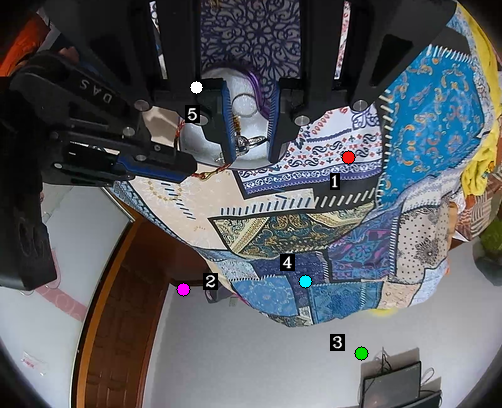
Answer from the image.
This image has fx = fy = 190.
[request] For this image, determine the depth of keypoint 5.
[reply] 6 centimeters
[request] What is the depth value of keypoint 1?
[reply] 18 centimeters
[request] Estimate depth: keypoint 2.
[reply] 193 centimeters
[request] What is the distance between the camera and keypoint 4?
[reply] 54 centimeters
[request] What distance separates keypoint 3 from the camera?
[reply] 80 centimeters
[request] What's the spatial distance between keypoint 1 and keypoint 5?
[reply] 17 centimeters
